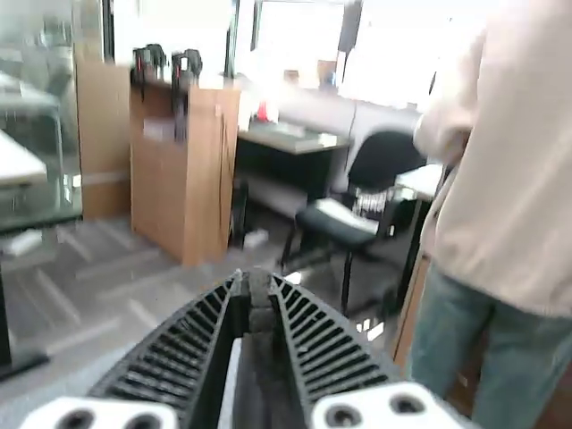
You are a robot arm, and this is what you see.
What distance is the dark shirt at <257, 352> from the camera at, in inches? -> 4.5 inches
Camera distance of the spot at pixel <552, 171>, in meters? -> 0.623 meters
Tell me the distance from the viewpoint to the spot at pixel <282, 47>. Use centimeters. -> 274.7 centimeters
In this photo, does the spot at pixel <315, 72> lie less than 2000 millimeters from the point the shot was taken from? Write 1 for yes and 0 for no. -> 0
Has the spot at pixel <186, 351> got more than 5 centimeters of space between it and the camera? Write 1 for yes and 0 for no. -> 1
